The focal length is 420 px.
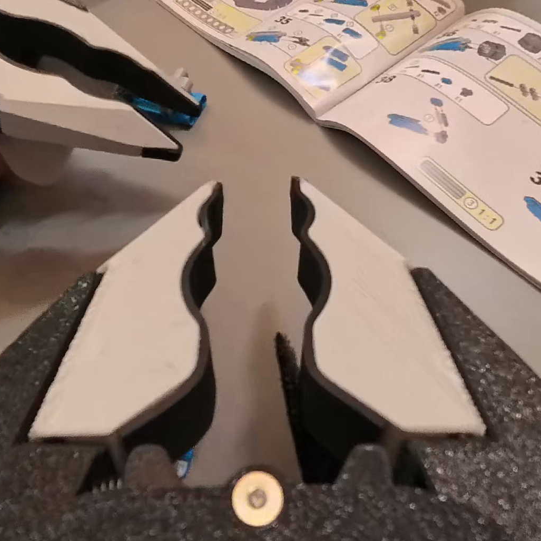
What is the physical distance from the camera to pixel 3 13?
157mm

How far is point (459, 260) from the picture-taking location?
19.2 centimetres

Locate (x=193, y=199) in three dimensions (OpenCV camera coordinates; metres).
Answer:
(-0.022, -0.021, 0.118)

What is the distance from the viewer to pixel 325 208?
11.5cm

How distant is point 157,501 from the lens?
0.054m

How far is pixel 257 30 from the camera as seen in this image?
26.1 centimetres

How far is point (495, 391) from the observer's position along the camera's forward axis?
0.235 feet

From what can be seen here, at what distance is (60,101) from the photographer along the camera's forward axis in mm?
147

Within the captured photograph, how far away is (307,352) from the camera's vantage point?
7.8 cm

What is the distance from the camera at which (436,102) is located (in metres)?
0.214

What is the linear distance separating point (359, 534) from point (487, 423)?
2.8cm

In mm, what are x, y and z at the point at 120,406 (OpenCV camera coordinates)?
(-23, 21, 68)

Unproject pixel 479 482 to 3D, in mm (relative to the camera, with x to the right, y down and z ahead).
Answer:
(28, 28, 61)
